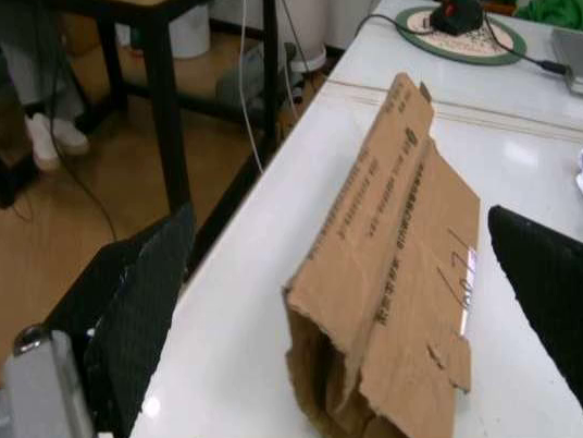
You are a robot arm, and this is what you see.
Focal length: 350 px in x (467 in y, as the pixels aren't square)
closer: the surface at (24, 10) or the surface at (171, 296) ... The surface at (171, 296).
depth at the surface at (447, 262) ... 0.234 m.
d(the surface at (171, 296), the surface at (408, 183)) ... 0.172 m.
